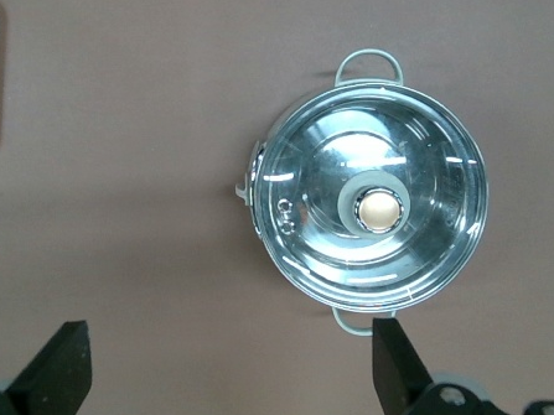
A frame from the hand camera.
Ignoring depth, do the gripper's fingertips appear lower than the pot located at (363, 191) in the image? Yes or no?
Yes.
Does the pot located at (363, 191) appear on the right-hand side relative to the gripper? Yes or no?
Yes.
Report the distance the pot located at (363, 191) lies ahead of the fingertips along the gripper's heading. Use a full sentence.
The fingertips would draw level with the pot located at (363, 191) after a forward move of 0.292 meters.
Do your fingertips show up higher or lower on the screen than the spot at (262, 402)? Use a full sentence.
In the 2D image, the fingertips appear higher than the spot at (262, 402).
